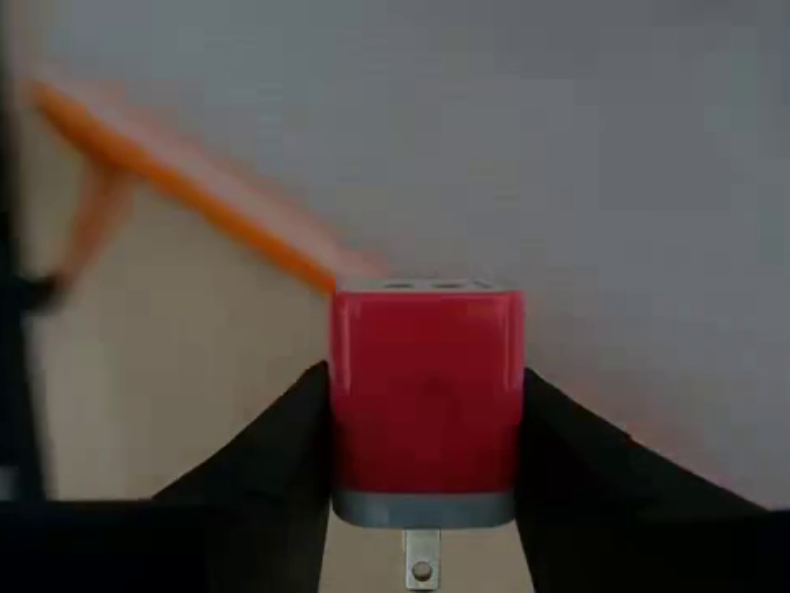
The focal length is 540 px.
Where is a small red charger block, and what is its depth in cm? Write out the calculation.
Position in the image: (425, 354)
Edge pixels: (333, 404), (520, 404)
Apparent size = 520 − 333 = 187 px
True size ≈ 3.0 cm
Depth = focal length × true size ÷ apparent size = 540 × 3.0 ÷ 187 = 8.7 cm
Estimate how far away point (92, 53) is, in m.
0.197
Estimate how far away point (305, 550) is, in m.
0.069
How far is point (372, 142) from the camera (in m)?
0.168
